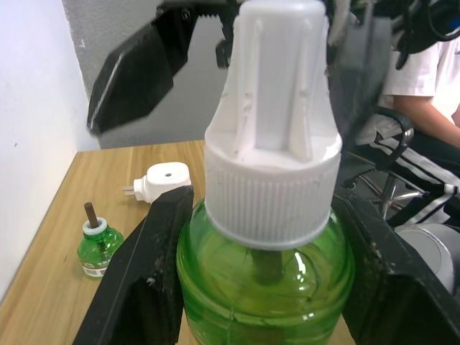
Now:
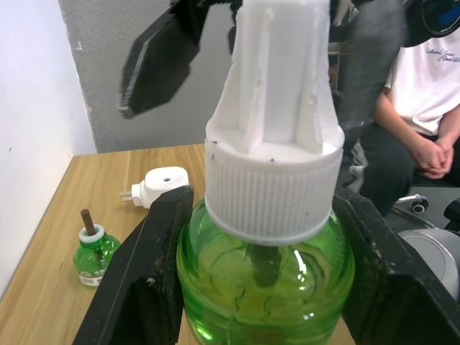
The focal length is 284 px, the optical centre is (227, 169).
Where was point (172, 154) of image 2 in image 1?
[174, 149]
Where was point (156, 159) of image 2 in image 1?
[158, 155]
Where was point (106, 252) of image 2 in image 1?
[108, 244]
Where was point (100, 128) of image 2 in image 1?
hidden
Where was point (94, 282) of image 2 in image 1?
[97, 273]
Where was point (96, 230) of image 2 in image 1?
[99, 223]
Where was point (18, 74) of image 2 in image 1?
[23, 71]
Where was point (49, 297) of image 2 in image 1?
[54, 287]
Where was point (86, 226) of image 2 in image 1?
[89, 219]
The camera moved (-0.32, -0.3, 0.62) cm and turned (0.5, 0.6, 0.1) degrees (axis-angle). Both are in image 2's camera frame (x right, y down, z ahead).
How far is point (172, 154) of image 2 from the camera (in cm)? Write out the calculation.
In image 1: (174, 149)
Lens distortion: small
Without the rotation = (174, 149) rotated by (-0.5, -0.6, -0.1) degrees = (171, 152)
Parallax in y = 152 - 154 = -2 px, too small to triangulate
Estimated depth ~ 50.9 cm
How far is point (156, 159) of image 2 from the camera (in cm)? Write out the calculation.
In image 1: (158, 155)
Lens distortion: small
Without the rotation = (158, 155) rotated by (-0.5, -0.6, -0.1) degrees = (155, 158)
Parallax in x = 155 - 156 = -1 px, too small to triangulate
Estimated depth ~ 49.1 cm
